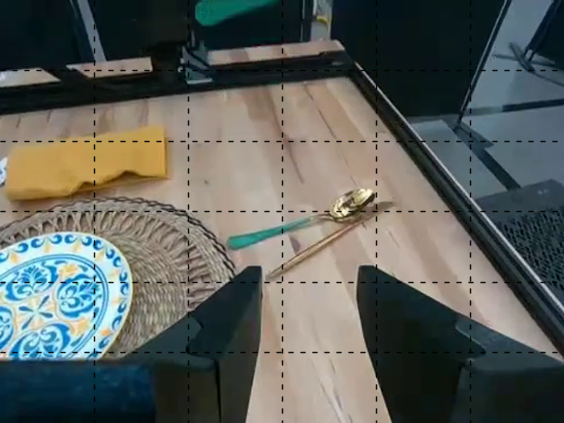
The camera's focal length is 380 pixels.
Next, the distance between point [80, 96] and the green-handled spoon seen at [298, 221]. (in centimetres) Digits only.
50.4
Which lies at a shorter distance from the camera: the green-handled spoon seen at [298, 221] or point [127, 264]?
point [127, 264]
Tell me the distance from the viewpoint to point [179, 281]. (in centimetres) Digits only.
42.9
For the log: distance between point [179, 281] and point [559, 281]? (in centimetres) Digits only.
60.1
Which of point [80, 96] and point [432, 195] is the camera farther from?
point [80, 96]
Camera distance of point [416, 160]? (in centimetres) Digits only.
59.7
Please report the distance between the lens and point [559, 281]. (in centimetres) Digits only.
62.3
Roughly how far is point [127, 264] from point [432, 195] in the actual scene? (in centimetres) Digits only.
41.2
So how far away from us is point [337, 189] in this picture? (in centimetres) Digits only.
55.0
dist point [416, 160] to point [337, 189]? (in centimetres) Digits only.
14.5
